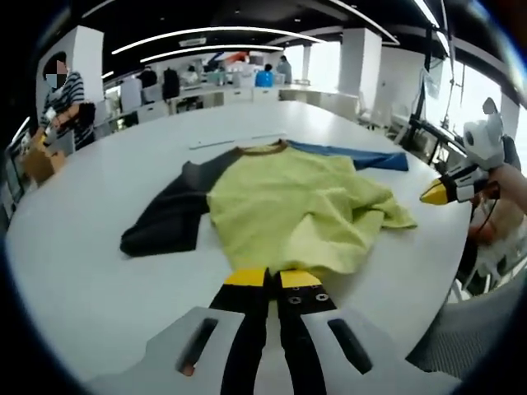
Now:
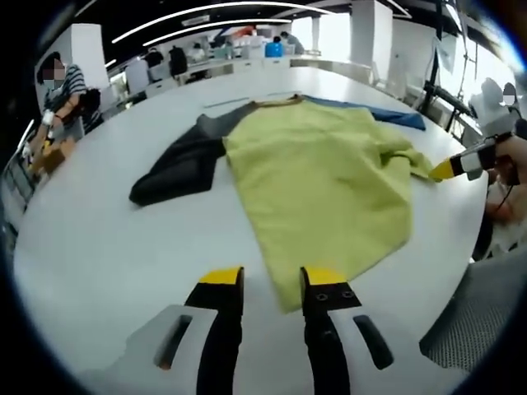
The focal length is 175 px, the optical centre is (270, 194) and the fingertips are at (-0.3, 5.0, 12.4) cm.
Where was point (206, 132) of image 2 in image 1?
[190, 184]
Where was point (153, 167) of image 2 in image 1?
[140, 218]
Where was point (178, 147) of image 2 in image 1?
[163, 200]
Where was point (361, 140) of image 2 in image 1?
[340, 195]
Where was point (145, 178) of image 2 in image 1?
[132, 231]
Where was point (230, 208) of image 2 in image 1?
[213, 267]
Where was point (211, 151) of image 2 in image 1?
[194, 206]
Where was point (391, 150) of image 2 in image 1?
[368, 204]
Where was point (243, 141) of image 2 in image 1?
[226, 195]
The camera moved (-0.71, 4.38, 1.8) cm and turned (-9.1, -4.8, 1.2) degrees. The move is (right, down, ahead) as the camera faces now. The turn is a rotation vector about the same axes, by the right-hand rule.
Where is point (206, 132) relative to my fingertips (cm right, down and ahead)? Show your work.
Match in image 1: (190, 184)
Lens distortion: too large to triangulate
Depth ≈ 26.0 cm
Right of the camera ≈ -10.5 cm
Down from the camera ≈ -10.1 cm
From the fingertips = (right, down, depth) - fingertips = (-10.5, -10.1, 26.0) - (-0.3, 5.0, 12.4) = (-10.2, -15.1, 13.6) cm
Would the fingertips close on that exact spot? no
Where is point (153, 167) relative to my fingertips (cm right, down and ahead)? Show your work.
Match in image 1: (140, 218)
Lens distortion: too large to triangulate
Depth ≈ 21.9 cm
Right of the camera ≈ -17.7 cm
Down from the camera ≈ -4.1 cm
From the fingertips = (right, down, depth) - fingertips = (-17.7, -4.1, 21.9) - (-0.3, 5.0, 12.4) = (-17.4, -9.1, 9.5) cm
Would the fingertips close on that exact spot? no
